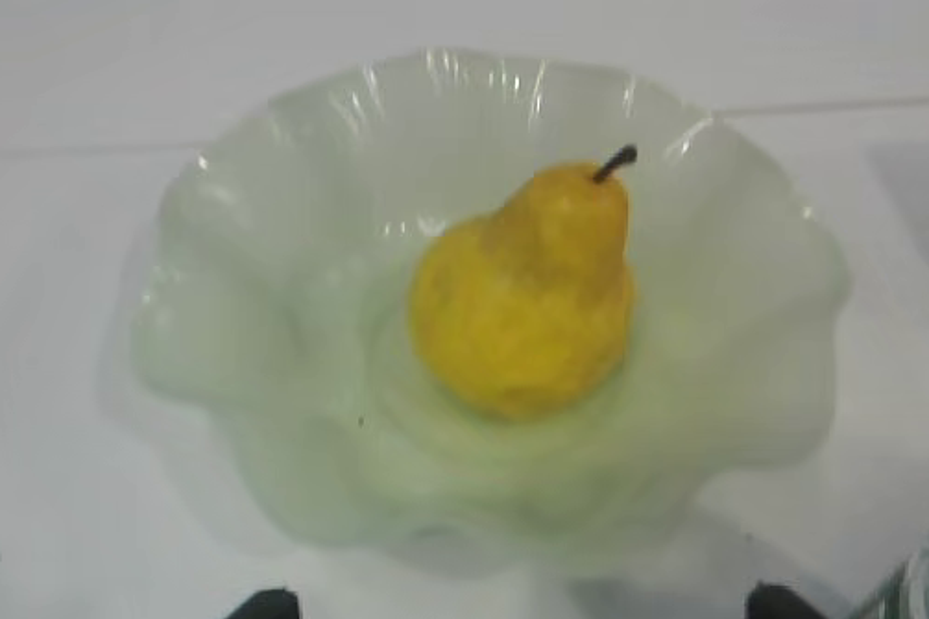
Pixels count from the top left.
Prompt: Give the depth of the pear relative to the camera.
Response: Close to 0.262 m.

Prompt: Hey, how wide's the pear?
Response: Approximately 0.069 m.

